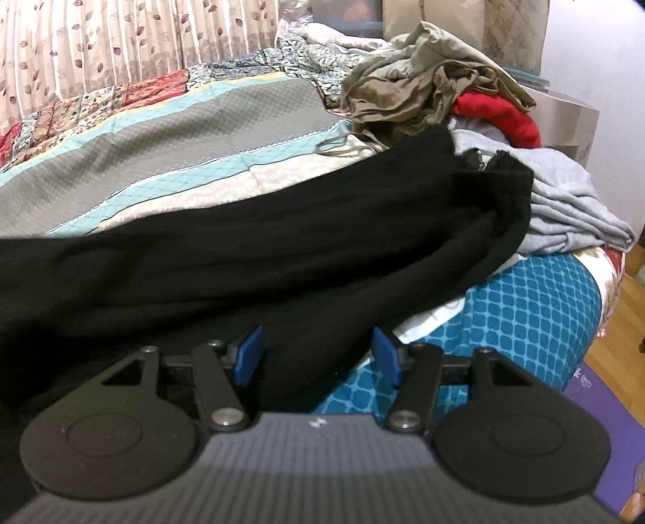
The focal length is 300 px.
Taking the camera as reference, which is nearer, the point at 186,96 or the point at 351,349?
the point at 351,349

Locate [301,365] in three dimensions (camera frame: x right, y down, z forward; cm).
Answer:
(-0.7, 4.7, 12.7)

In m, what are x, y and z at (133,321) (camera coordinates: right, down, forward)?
(-0.100, 0.034, 0.139)

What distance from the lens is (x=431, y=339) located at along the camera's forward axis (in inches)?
6.24

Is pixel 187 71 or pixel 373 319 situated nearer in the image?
pixel 373 319

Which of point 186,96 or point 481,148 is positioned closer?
point 481,148

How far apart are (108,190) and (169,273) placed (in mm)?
384

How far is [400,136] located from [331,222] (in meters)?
0.265

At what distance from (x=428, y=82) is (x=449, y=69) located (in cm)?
3.6

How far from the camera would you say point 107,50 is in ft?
2.524

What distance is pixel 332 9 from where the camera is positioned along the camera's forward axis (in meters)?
0.832

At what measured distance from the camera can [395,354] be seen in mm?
92

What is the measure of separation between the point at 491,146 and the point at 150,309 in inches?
13.21

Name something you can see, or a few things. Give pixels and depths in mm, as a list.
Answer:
- black pants (250, 258): 161 mm

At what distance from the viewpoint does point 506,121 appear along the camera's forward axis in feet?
1.021

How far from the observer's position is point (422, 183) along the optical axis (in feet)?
0.640

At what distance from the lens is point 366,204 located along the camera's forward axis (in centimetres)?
17.8

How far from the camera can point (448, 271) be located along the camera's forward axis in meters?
0.162
